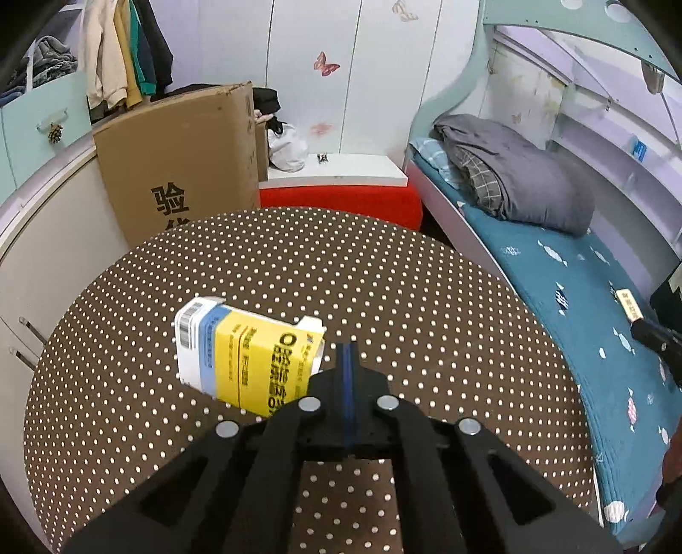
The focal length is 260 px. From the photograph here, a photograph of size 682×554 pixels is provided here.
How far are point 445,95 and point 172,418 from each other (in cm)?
158.5

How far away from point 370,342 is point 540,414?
16.5cm

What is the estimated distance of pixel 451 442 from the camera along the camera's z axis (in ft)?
0.208

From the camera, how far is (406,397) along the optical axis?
0.167 m

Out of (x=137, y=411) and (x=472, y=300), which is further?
(x=472, y=300)

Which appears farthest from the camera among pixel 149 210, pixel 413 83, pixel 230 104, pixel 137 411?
pixel 413 83

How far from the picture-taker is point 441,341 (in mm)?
200

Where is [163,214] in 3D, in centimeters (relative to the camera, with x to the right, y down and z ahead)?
(-52.7, -20.7, 61.5)

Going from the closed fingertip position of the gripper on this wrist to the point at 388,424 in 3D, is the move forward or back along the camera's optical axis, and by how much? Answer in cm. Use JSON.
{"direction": "back", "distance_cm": 5.8}

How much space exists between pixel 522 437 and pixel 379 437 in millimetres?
165

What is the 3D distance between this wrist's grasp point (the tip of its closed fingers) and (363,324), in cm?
7.8

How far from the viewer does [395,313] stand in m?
0.219

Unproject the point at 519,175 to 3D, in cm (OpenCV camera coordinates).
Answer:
(70.4, -43.6, 81.0)

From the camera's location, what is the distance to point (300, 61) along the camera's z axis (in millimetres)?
870

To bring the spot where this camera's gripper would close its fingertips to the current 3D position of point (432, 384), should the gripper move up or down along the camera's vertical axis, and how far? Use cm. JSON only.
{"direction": "down", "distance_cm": 3.8}

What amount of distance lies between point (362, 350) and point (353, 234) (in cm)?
13.9

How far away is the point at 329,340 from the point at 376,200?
105.1cm

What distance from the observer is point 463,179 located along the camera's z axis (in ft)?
3.300

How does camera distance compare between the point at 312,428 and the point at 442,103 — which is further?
the point at 442,103

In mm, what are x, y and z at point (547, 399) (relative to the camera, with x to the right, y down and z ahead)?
(179, 101, 162)

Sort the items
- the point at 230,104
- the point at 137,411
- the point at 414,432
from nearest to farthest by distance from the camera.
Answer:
the point at 414,432, the point at 137,411, the point at 230,104

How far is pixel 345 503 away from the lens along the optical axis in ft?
0.377

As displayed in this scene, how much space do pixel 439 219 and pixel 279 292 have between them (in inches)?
41.52

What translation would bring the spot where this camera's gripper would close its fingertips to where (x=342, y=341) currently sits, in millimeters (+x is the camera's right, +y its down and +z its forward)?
(0, 8, 64)

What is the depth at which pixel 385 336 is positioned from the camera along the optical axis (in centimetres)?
20.2

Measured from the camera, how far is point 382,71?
0.960m

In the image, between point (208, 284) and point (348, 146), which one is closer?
point (208, 284)
